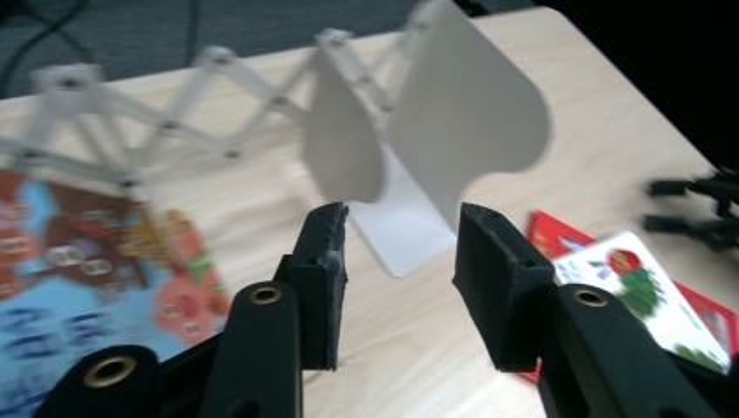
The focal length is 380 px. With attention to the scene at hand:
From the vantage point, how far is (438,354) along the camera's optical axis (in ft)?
1.06

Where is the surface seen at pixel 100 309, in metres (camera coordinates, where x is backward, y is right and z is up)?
(-0.196, -0.140, -0.052)

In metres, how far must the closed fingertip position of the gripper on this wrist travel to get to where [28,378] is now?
0.16

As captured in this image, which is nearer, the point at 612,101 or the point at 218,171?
the point at 218,171

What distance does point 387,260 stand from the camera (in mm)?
352

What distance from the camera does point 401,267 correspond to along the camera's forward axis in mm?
352

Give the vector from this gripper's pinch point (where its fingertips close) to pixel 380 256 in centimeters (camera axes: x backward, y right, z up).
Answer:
(-23.9, 0.1, -3.7)

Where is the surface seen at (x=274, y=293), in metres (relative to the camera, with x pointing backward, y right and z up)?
(-0.070, -0.017, -0.015)

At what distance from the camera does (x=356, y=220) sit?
364mm

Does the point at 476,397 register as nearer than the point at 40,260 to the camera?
No

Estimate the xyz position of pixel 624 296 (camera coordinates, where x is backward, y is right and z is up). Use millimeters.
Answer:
(-369, 251, -86)

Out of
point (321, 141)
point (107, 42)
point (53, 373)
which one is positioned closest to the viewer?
point (53, 373)

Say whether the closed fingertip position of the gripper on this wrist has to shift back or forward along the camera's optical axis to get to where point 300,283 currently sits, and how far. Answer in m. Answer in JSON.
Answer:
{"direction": "back", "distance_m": 0.041}

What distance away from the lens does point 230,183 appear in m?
0.35

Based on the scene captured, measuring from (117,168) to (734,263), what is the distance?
0.66 metres

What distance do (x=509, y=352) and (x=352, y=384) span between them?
0.809 feet

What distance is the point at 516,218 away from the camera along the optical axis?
1.358ft

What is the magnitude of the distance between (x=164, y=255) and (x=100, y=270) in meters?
0.06

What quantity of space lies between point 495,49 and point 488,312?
22.7cm

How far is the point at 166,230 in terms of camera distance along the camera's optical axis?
29.7 centimetres

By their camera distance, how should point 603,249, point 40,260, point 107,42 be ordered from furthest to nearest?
1. point 107,42
2. point 603,249
3. point 40,260

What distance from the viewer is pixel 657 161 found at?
524 millimetres

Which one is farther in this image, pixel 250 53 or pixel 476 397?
pixel 250 53

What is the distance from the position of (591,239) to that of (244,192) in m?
0.37

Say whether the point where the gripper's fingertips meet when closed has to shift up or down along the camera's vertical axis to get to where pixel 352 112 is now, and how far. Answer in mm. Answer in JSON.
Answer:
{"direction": "up", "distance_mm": 70}

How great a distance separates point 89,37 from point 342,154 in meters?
1.40

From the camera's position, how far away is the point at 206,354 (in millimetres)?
62
